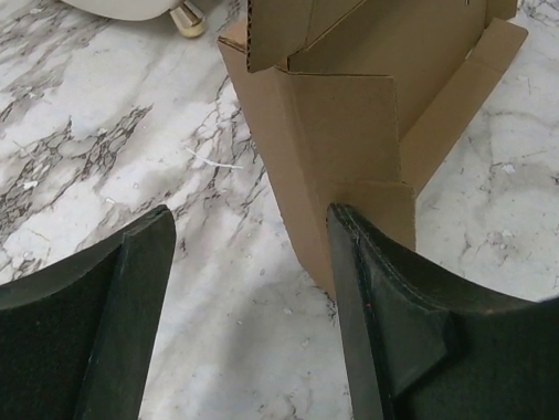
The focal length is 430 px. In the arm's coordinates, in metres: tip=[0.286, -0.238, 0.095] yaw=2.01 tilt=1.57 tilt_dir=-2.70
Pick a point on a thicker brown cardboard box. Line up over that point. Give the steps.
Thicker brown cardboard box: at (373, 43)
Spot straight below the gripper: (270, 306)
Error right in the picture ~ 0.056 m
Error up in the picture ~ 0.090 m
Picture right, in the arm's axes = (cos(yaw), sin(yaw)) = (cos(2.01), sin(2.01)) = (-0.425, 0.905)
Picture up, in the arm's axes = (-sin(yaw), cos(yaw)) = (-0.905, -0.425)
Move = error right * picture right + error up * picture up = 0.056 * (-0.425, 0.905) + 0.090 * (-0.905, -0.425) = (-0.105, 0.012) m
New position = tip + move = (0.286, -0.238) + (-0.105, 0.012) = (0.181, -0.226) m
Distance to move = sqrt((-0.105)**2 + 0.012**2) = 0.106 m
Already lined up (within 0.02 m)? 0.106 >= 0.02, so no
